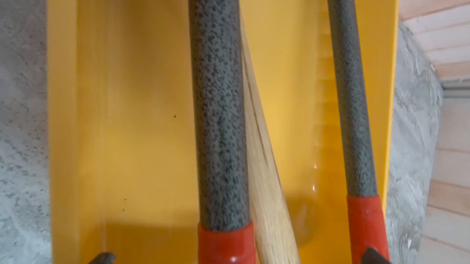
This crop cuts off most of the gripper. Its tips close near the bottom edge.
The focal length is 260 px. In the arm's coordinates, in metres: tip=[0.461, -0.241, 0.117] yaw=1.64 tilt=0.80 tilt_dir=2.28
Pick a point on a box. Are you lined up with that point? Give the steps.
Box: pixel (133, 117)
Spot straight below the gripper: (220, 249)
Gap right in the image ≈ -0.007 m
Gap up in the image ≈ 0.047 m
Image right, in the arm's axes = (cos(yaw), sin(yaw)) = (cos(1.64), sin(1.64)) = (-0.069, 0.998)
Image up, in the arm's axes = (-sin(yaw), cos(yaw)) = (-0.998, -0.069)
Move = gap right × image right + gap up × image up = -0.007 × (-0.069, 0.998) + 0.047 × (-0.998, -0.069) = (-0.046, -0.010) m
Goal = tip + move = (0.461, -0.241) + (-0.046, -0.010) = (0.415, -0.251) m
Distance to move = √((-0.046)² + (-0.010)²) = 0.047 m
Lined up (within 0.02 m)? 0.047 ≥ 0.02, so no
